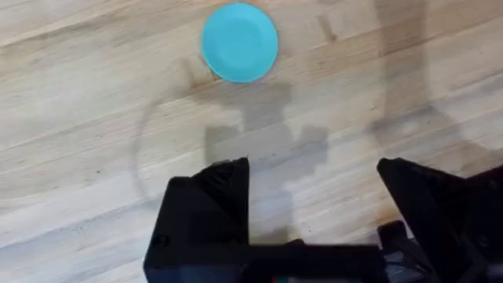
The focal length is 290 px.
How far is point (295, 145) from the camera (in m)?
0.46
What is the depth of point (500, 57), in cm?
47.9
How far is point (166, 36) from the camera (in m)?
0.43
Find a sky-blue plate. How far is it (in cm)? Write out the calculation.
Location: (240, 34)
Opposite edges: (201, 42), (277, 42)
Span in the image = 277 - 201 = 76 px
Real span ≈ 11.5 cm
Distance = focal length · real span / span in the image = 290 · 11.5 / 76 = 43.9 cm
